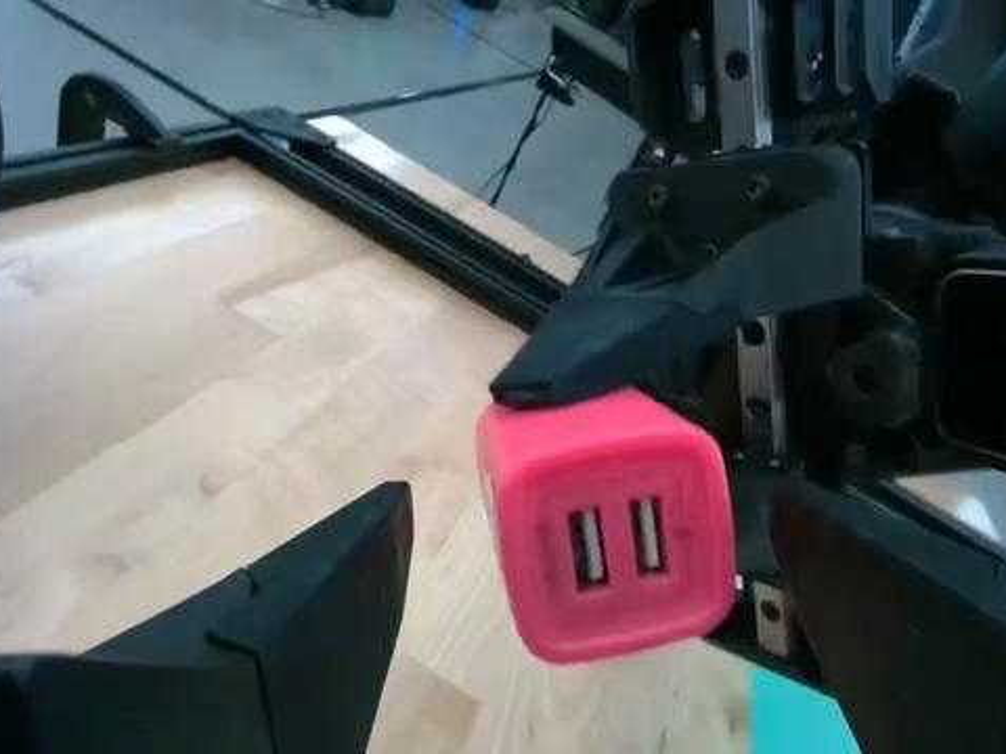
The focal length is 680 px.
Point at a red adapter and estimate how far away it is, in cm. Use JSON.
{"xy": [608, 493], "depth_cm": 9.4}
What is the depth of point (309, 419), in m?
0.35
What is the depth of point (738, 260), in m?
0.13
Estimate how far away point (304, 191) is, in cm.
51.7
